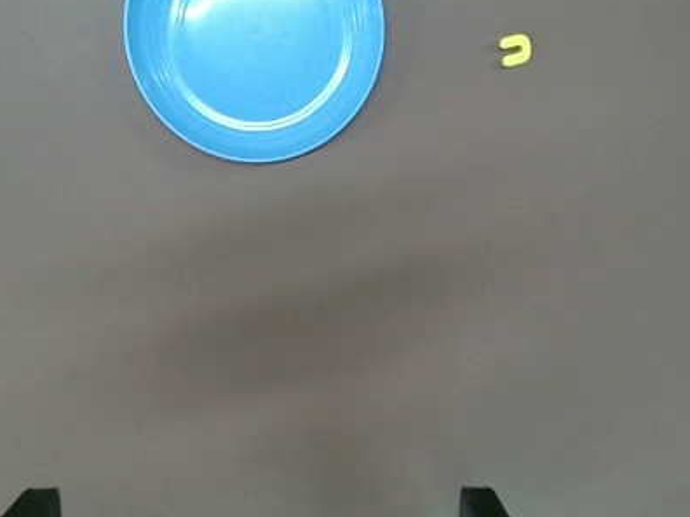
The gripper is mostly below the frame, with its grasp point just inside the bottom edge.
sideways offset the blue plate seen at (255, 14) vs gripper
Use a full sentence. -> The left/right gap between the gripper fingers and the blue plate seen at (255, 14) measures 29 millimeters to the left.
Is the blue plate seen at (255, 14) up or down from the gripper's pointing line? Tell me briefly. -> Move up.
